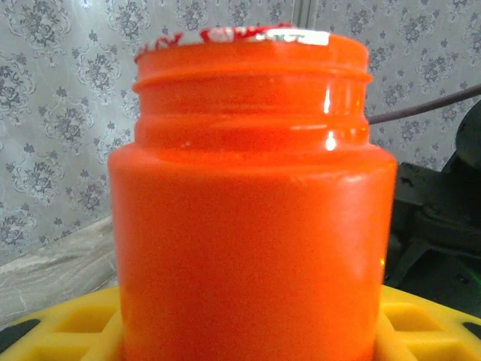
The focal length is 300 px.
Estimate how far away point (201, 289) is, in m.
0.050
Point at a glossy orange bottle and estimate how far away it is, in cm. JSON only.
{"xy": [252, 187], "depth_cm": 4.5}
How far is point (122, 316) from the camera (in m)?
0.062
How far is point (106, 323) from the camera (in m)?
0.071
